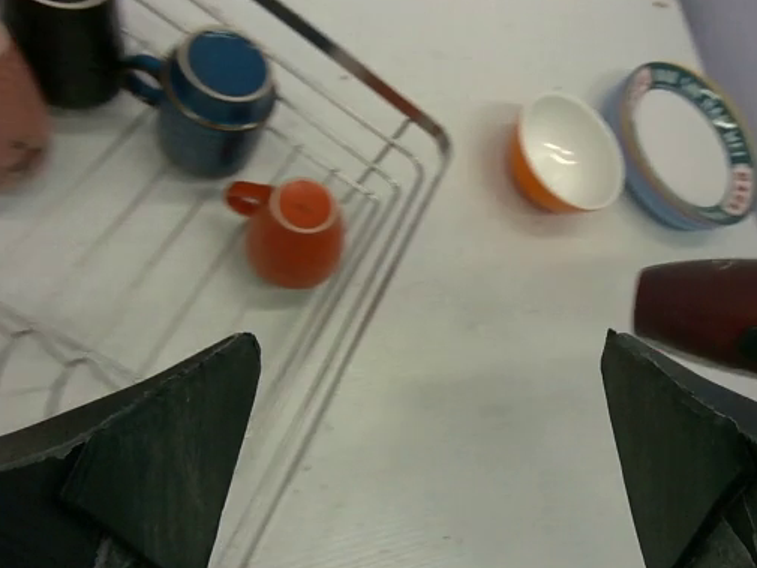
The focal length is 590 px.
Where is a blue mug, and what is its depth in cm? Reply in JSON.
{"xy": [213, 90], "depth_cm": 31.3}
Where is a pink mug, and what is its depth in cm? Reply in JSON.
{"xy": [6, 105], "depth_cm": 27.5}
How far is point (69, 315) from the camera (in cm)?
33.6
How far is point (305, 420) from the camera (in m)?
0.39
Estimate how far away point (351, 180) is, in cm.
46.0
